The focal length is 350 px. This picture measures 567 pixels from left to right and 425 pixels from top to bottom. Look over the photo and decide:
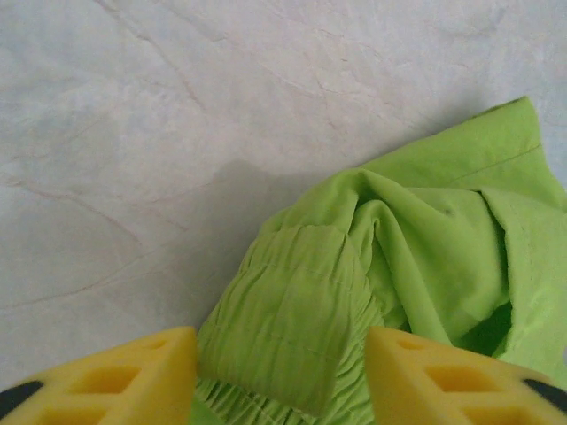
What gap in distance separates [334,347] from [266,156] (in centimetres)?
8.4

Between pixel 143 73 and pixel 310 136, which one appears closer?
pixel 143 73

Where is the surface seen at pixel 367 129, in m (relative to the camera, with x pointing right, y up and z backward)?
(0.044, 0.041, -0.171)

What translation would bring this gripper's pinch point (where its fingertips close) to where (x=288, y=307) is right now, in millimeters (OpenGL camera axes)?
(2, 10, -2)

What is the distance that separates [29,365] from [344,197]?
12.0cm

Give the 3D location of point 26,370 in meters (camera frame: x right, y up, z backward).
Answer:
(-0.084, -0.052, -0.114)

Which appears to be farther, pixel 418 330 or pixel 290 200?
pixel 290 200

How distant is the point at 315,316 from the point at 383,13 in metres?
0.148

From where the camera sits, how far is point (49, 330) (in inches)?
4.56

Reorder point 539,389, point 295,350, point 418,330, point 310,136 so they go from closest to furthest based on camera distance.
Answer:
point 539,389
point 295,350
point 418,330
point 310,136

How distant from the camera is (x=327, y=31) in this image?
15.1 centimetres

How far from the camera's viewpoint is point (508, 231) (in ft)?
0.498

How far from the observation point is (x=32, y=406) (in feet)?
0.185

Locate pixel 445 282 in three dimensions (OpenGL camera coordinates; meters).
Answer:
(0.069, -0.028, -0.144)

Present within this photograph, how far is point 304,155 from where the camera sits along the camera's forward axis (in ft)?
0.509

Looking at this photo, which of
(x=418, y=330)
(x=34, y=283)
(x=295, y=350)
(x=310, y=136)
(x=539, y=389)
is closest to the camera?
(x=539, y=389)

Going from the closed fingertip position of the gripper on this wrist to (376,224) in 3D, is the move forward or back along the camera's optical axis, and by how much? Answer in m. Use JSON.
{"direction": "forward", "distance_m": 0.036}

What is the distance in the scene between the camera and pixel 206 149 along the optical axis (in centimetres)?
13.3

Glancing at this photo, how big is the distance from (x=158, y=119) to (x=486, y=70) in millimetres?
200

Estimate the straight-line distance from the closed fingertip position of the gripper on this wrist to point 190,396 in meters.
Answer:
0.026

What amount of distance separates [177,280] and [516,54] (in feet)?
0.822

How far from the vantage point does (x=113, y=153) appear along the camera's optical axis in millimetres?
117

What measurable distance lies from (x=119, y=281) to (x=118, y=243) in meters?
0.014

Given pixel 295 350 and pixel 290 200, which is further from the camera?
pixel 290 200

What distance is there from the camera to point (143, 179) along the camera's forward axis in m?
0.123

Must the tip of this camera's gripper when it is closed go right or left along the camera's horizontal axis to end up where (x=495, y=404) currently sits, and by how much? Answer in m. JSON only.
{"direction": "right", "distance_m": 0.035}

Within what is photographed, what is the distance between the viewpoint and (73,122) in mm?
110
